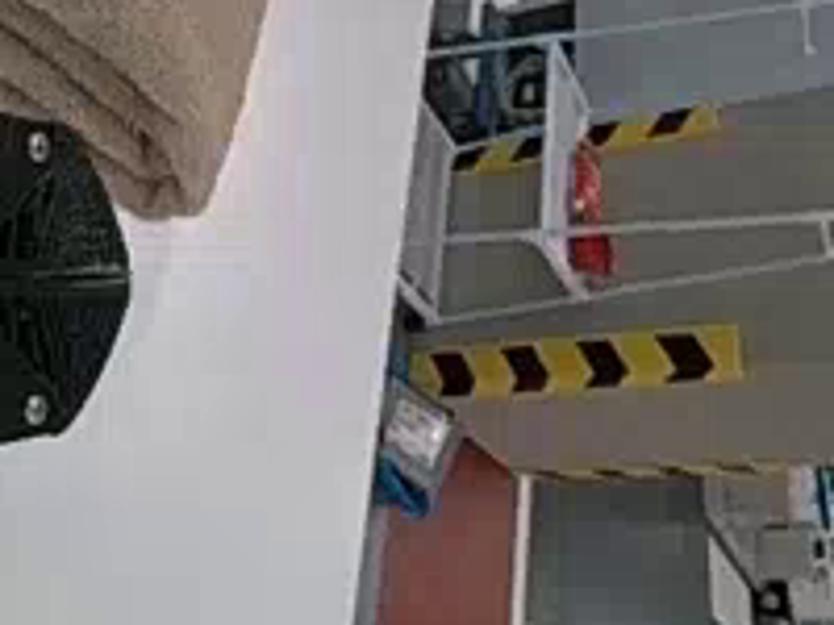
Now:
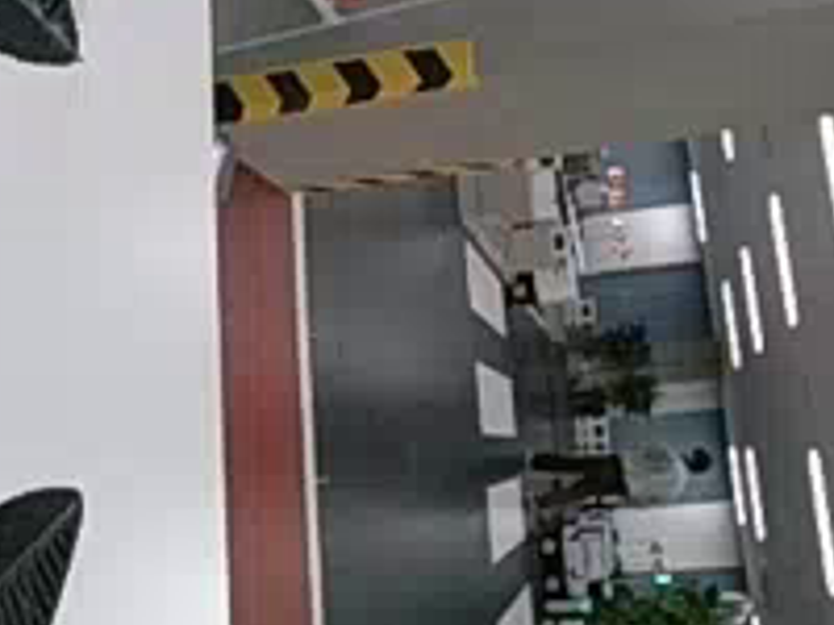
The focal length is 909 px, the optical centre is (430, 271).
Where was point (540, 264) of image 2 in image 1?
[795, 572]
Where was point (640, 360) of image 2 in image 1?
out of view
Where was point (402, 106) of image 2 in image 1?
[652, 394]
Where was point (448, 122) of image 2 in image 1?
[703, 417]
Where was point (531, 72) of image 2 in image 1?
[810, 369]
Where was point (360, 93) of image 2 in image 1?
[605, 377]
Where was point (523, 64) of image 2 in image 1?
[800, 359]
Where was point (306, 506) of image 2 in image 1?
out of view
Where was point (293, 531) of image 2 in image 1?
out of view
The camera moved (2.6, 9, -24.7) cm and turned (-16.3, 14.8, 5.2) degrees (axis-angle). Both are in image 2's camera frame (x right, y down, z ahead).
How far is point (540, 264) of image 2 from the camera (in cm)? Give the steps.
Match in image 1: (795, 572)
Lens distortion: small
Without the rotation = (795, 572) rotated by (16.3, -14.8, -5.2) degrees = (543, 272)
Disparity in y = 272 − 264 = 8 px, too small to triangulate
Depth by eye ≈ 904.3 cm
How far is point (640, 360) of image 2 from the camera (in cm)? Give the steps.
Match in image 1: out of view, so can't triangulate
Depth by eye ≈ 1141.3 cm
